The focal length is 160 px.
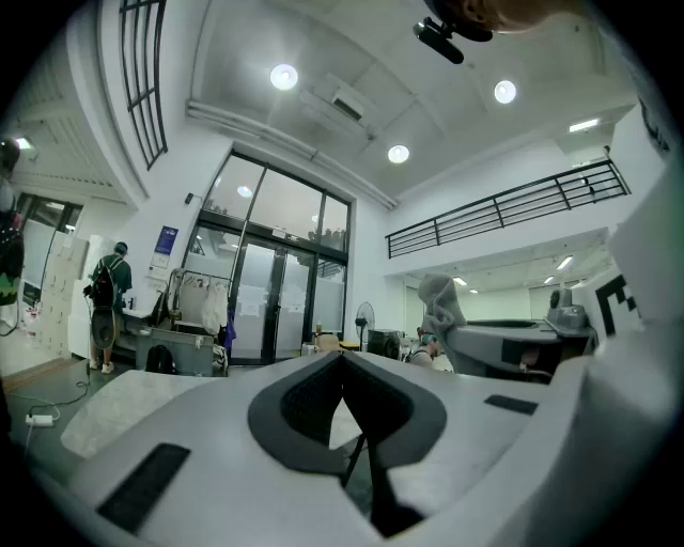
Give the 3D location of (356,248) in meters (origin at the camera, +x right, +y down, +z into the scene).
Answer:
(0.398, -0.653, 4.092)

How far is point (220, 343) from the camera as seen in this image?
205.0 centimetres

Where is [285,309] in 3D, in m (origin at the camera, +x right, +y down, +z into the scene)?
(-1.107, 0.717, 3.133)

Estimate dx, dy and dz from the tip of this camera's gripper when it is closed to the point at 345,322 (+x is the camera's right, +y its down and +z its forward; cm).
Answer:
(10.8, 109.7, 364.5)

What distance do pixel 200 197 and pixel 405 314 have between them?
5.621m

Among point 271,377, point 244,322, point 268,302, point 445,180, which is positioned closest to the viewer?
point 271,377

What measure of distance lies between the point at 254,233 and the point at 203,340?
2110 millimetres

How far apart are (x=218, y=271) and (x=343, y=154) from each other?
13.075 ft

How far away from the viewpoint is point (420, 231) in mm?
3981

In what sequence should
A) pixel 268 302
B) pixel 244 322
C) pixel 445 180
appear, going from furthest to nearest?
pixel 445 180, pixel 268 302, pixel 244 322

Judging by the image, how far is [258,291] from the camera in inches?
113.63

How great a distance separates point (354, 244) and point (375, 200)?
5.982ft

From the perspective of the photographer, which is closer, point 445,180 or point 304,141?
point 304,141

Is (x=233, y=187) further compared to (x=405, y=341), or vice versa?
(x=405, y=341)

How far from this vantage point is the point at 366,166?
397.0 cm

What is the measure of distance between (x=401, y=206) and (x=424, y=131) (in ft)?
7.576

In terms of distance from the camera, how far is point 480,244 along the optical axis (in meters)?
2.690

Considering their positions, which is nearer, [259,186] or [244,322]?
[244,322]

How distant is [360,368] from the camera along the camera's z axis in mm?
83

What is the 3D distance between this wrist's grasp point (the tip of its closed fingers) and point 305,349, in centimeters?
301.9

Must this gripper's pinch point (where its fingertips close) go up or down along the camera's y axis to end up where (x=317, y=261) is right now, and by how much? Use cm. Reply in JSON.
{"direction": "up", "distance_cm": 34.7}

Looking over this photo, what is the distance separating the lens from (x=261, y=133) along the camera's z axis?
8.425ft

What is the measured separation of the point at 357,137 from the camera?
124.39 inches

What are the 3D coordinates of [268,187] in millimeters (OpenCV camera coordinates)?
(-1636, -1969, 3252)

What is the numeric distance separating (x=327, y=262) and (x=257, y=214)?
1931 millimetres

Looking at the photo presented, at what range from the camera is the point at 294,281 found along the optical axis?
336.0 centimetres

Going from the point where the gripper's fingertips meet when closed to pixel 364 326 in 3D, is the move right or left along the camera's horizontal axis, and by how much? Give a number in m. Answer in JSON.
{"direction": "right", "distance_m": 0.459}
